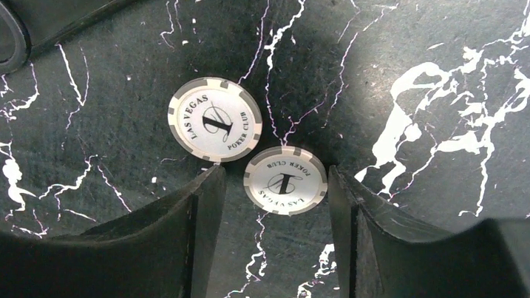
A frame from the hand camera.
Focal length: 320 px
[request] Find the true width of the white poker chip @ <213, 114>. (Unit: centimeters) Just the number.
[reply] 4.0
